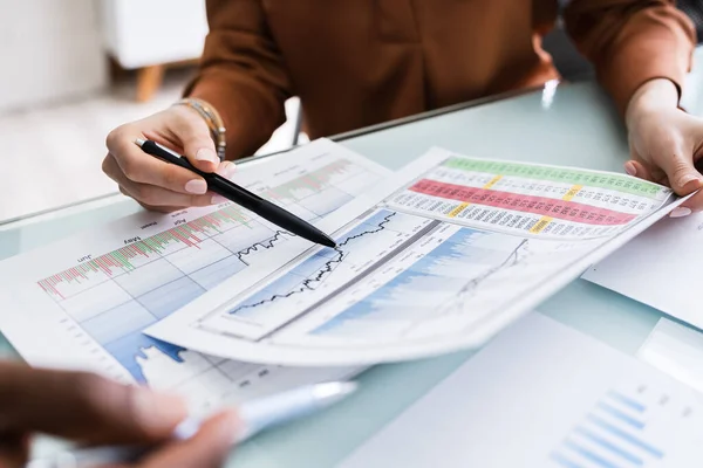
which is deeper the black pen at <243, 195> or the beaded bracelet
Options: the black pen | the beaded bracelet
the beaded bracelet
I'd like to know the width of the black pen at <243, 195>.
0.9 centimetres
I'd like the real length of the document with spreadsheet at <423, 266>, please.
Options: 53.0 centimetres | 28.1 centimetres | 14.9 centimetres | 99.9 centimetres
28.1 centimetres
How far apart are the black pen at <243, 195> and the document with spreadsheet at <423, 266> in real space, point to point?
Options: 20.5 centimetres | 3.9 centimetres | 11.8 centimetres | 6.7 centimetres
11.8 centimetres
